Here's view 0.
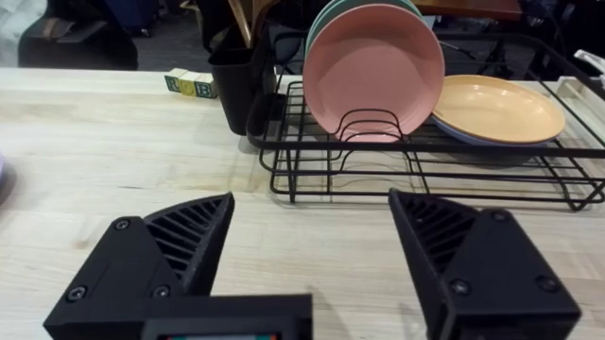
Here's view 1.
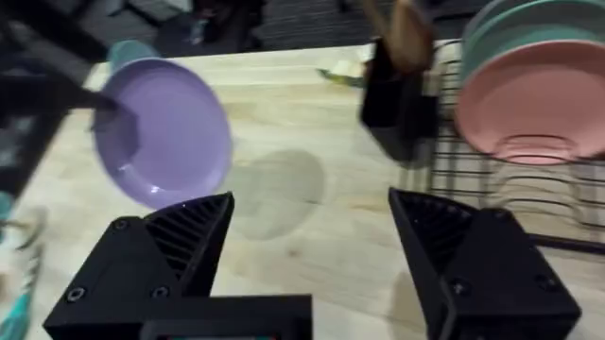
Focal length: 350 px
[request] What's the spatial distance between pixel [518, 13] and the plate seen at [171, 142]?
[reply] 40.9 centimetres
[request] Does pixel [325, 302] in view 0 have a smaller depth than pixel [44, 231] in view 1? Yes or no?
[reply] Yes
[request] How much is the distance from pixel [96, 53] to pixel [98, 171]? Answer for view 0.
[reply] 115.5 centimetres
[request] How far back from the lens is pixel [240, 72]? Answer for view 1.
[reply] 75.0 centimetres
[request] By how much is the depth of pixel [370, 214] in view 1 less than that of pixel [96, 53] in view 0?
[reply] 85.0 centimetres
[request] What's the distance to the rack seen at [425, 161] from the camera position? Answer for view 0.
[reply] 44.9 centimetres
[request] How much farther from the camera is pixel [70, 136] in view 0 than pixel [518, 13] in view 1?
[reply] 13.2 centimetres
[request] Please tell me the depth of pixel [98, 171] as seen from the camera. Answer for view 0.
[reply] 44.0 centimetres
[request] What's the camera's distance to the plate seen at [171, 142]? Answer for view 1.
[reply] 40.6 centimetres
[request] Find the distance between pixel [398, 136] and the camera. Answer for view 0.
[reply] 45.8 centimetres
